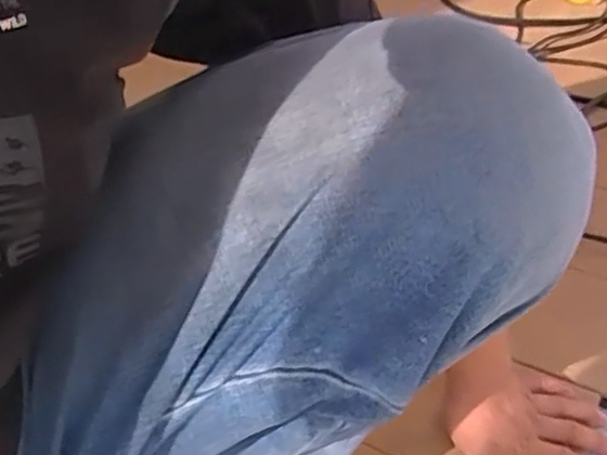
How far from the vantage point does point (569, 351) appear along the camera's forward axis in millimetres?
738

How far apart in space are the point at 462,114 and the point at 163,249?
5.15 inches

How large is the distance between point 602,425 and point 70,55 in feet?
2.007

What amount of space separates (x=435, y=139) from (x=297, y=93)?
62 millimetres

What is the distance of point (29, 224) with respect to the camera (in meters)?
0.259

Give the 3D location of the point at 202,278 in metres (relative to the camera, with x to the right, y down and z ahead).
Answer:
(-0.041, 0.021, 0.295)

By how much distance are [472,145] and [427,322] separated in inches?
2.59

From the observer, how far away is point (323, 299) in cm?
28.2

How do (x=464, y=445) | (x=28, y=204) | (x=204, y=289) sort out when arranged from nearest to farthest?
(x=28, y=204) < (x=204, y=289) < (x=464, y=445)

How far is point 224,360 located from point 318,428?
67 millimetres

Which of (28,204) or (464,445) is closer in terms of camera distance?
(28,204)

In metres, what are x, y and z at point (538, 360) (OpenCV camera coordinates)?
(0.230, 0.131, 0.721)

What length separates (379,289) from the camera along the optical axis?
0.904ft

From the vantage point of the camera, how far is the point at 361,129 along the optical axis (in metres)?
0.268

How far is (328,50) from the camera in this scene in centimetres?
30.1

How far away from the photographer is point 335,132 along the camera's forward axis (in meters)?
0.274

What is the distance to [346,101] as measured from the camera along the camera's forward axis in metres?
0.276

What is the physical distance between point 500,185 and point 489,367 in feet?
1.251

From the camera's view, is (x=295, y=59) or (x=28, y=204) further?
(x=295, y=59)

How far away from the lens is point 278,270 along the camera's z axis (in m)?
0.283

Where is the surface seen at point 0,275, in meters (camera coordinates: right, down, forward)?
(-0.112, 0.018, 0.271)

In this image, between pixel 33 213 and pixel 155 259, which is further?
pixel 155 259

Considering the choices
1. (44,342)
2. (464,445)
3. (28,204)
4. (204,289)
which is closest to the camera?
(28,204)
